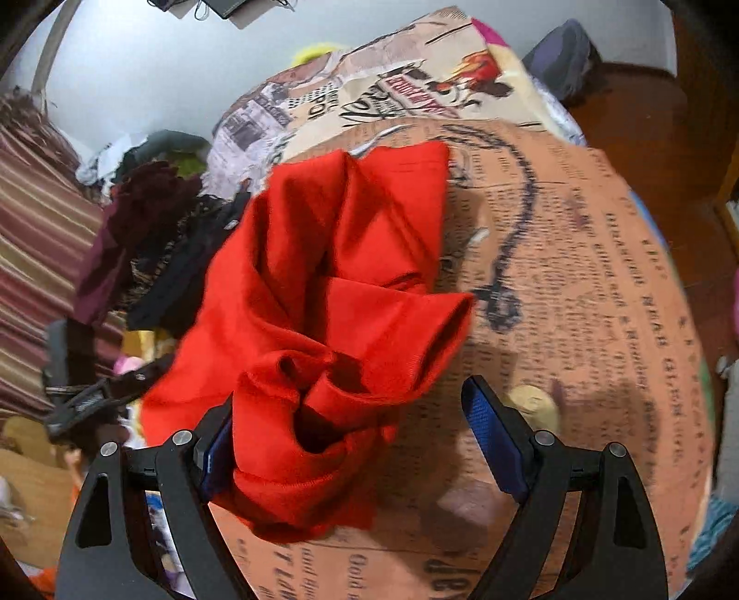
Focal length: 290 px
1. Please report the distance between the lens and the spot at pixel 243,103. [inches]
22.1 in
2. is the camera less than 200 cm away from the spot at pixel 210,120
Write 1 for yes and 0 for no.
1
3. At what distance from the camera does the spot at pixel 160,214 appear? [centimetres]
30.9 cm
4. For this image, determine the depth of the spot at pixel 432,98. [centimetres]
35.8 cm
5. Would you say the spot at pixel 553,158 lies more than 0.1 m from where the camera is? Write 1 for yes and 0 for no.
1
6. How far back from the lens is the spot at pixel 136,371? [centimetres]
17.1 cm
